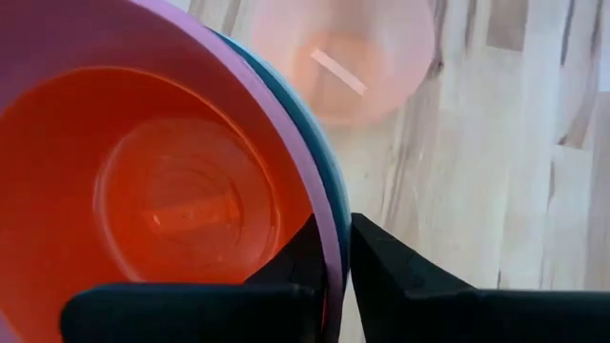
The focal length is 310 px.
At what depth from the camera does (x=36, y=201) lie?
0.132 metres

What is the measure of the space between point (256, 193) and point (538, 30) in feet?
1.336

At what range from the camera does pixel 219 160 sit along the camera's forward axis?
0.148 metres

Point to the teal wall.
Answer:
(331,181)

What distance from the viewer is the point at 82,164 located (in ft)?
0.465

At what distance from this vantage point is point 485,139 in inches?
13.40

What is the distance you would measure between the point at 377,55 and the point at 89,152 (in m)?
0.307

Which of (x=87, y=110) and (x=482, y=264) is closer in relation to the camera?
(x=87, y=110)

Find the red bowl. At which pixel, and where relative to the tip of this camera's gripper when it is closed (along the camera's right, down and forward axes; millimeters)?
(250, 229), offset (-38, 7, 41)

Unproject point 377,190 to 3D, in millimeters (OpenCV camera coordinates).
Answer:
(75, 16, 332)

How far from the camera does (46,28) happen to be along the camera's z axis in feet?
0.331

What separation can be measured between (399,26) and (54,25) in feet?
1.134

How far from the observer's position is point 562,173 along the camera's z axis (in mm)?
335

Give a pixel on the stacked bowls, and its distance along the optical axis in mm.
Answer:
[328, 229], 76 mm

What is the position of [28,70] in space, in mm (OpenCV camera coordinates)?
(-101, -37, 110)

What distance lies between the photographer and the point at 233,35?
35.6 centimetres

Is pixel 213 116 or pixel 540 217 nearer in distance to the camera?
pixel 213 116

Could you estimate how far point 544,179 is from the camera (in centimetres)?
33.4

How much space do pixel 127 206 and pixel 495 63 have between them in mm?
394

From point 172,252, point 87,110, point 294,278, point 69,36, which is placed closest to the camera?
point 294,278
